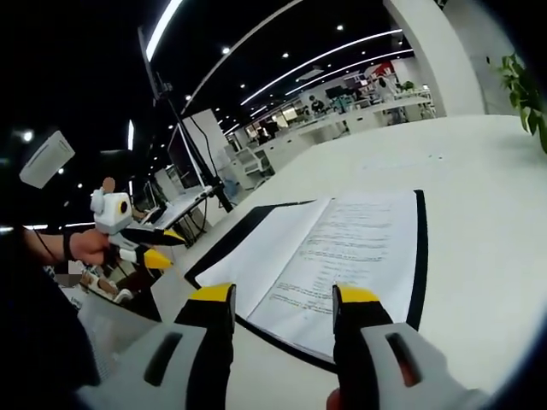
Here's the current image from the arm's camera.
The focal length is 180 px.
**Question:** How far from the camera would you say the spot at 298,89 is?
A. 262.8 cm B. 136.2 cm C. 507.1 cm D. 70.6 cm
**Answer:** C

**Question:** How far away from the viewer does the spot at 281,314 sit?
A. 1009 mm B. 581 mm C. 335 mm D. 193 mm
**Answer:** D

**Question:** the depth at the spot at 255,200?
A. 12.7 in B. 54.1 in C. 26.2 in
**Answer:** C

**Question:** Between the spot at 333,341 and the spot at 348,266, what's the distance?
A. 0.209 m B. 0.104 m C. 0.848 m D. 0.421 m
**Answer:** B

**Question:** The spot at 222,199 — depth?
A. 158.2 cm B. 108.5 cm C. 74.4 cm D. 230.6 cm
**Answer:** C

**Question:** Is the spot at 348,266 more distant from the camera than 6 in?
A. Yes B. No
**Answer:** A

